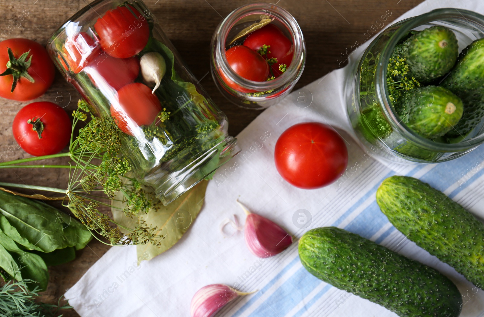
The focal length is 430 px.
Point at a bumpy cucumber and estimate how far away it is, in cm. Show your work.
Position in the image: (430, 110)
Edge pixels: (395, 109), (462, 112)
Span in the image = sqrt((462 - 395)^2 + (112 - 109)^2) = 67 px
Physical span ≈ 4.1 cm
Distance = focal length * physical span / span in the image = 430 * 4.1 / 67 = 26.3 cm
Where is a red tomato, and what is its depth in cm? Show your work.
Position in the image: (311, 155)
Edge pixels: (274, 153), (347, 157)
Span in the image = sqrt((347 - 274)^2 + (157 - 153)^2) = 73 px
Physical span ≈ 5.5 cm
Distance = focal length * physical span / span in the image = 430 * 5.5 / 73 = 32.4 cm
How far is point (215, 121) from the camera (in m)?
0.304
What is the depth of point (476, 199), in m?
0.343
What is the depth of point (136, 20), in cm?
28.4
